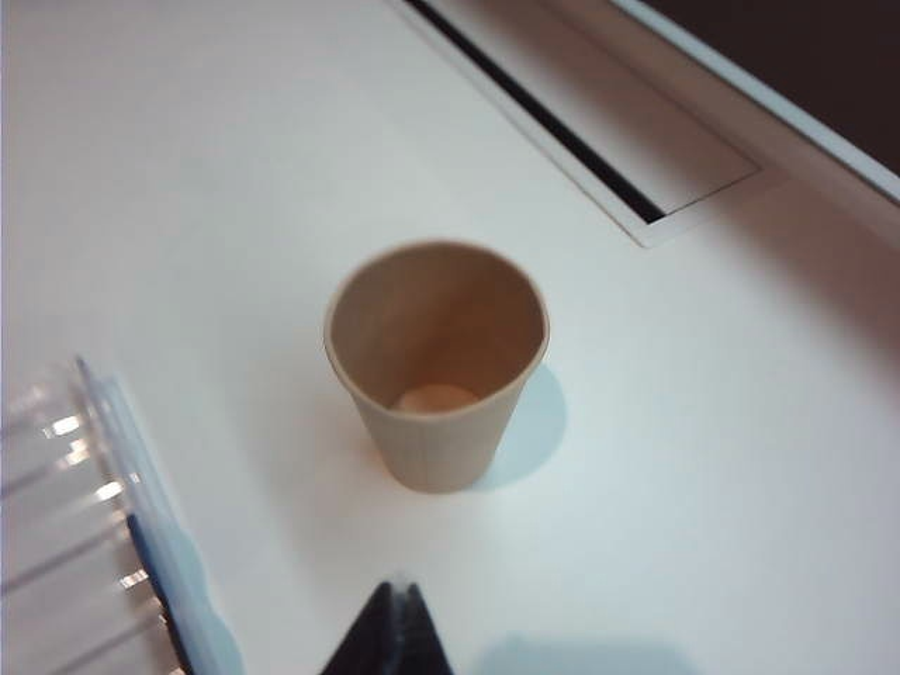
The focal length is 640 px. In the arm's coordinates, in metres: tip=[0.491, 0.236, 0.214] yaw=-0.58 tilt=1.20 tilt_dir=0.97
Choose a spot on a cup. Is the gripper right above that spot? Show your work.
Cup: at (439, 329)
Spot straight below the gripper: below the picture
Offset right in the picture ~ 0.006 m
Offset up in the picture ~ 0.134 m
Picture right, in the arm's axes = (cos(yaw), sin(yaw)) = (cos(-0.58), sin(-0.58)) = (0.836, -0.548)
Picture up, in the arm's axes = (-sin(yaw), cos(yaw)) = (0.548, 0.836)
Move = offset right * picture right + offset up * picture up = 0.006 * (0.836, -0.548) + 0.134 * (0.548, 0.836) = (0.078, 0.109) m
Target = tip + move = (0.491, 0.236) + (0.078, 0.109) = (0.569, 0.345) m
Distance to move = sqrt(0.078**2 + 0.109**2) = 0.134 m
Lined up (within 0.02 m)? 0.134 >= 0.02, so no
